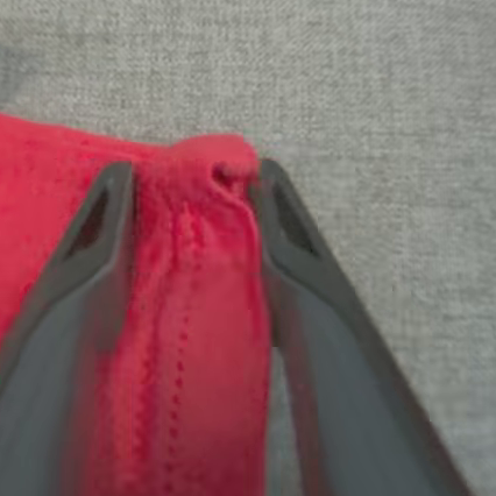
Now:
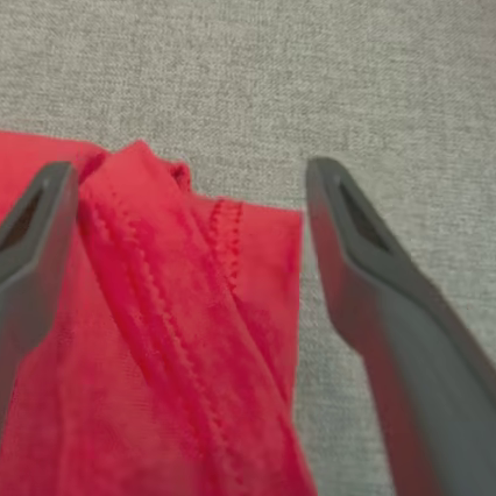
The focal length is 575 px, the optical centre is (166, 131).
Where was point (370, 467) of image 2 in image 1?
out of view
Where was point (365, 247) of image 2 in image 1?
on the gripper
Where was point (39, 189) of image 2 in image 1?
on the gripper
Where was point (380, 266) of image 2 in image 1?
on the gripper
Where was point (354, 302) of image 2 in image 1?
on the gripper
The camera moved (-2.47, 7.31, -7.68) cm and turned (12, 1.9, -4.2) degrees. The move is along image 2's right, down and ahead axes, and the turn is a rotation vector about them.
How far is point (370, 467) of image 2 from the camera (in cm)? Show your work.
Same point in image 1: out of view, so can't triangulate
Depth by eye ≈ 12.0 cm
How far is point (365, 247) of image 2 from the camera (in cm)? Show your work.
Same point in image 1: it moves with the camera, so can't triangulate
Depth by eye ≈ 8.5 cm
